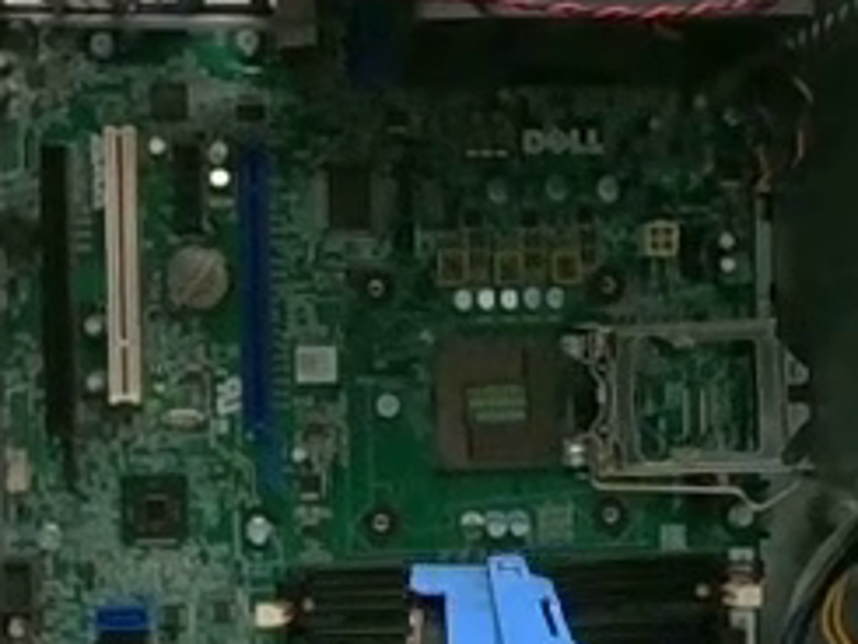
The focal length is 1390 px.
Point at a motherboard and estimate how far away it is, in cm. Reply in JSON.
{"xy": [341, 330], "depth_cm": 44.2}
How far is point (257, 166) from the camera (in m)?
0.43
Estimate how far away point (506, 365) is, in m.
0.44
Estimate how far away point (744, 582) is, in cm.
43.9
